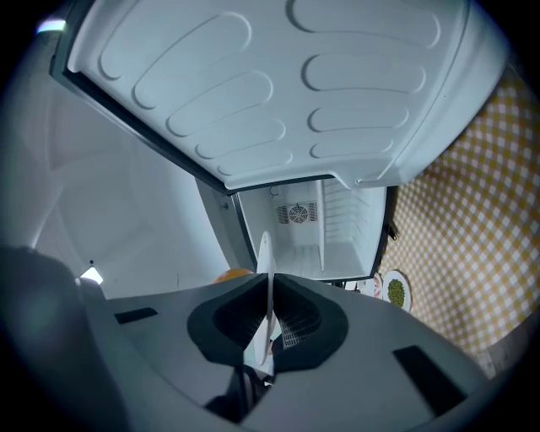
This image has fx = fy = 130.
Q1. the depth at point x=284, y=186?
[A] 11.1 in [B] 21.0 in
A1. B

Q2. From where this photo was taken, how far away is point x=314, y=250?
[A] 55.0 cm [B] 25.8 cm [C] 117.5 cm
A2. A

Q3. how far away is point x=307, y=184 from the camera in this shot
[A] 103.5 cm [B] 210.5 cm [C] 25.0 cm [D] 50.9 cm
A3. D

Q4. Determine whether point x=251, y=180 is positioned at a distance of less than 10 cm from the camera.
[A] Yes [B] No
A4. B

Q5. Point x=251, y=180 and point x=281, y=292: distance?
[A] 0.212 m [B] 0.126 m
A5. A

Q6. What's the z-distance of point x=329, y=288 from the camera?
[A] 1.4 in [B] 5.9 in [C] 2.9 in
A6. C

